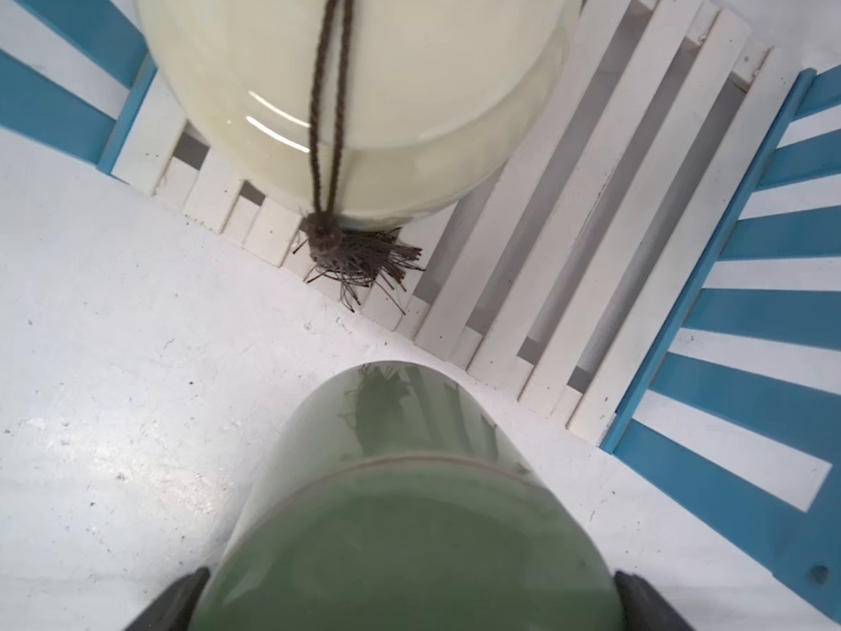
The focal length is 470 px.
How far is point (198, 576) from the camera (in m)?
0.092
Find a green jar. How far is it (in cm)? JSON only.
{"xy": [496, 587], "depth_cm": 6.8}
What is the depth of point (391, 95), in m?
0.109
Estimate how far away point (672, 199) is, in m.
0.252
